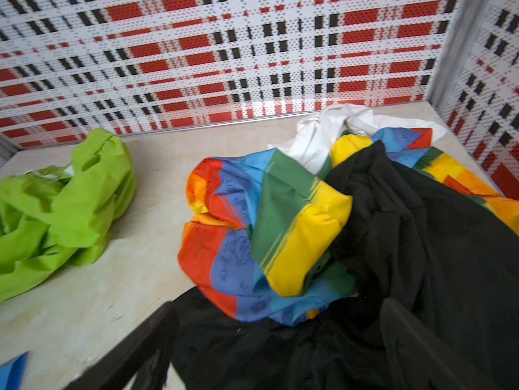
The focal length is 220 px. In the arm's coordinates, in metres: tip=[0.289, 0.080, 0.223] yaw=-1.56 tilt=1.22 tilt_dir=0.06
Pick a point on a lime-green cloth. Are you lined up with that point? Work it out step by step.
Lime-green cloth: pixel (39, 221)
Spot straight below the gripper: (300, 367)
Offset right in the image ~ -0.388 m
Offset up in the image ~ 0.170 m
Image right, in the arm's axes = (cos(yaw), sin(yaw)) = (cos(-1.56), sin(-1.56)) = (0.011, -1.000)
Image up, in the arm's axes = (-sin(yaw), cos(yaw)) = (1.000, 0.011)
Move = offset right * image right + offset up * image up = -0.388 * (0.011, -1.000) + 0.170 * (1.000, 0.011) = (0.166, 0.390) m
Target = tip + move = (0.289, 0.080) + (0.166, 0.390) = (0.455, 0.470) m
Distance to move = sqrt(0.166**2 + 0.390**2) = 0.424 m
Lined up (within 0.02 m)? 0.424 >= 0.02, so no
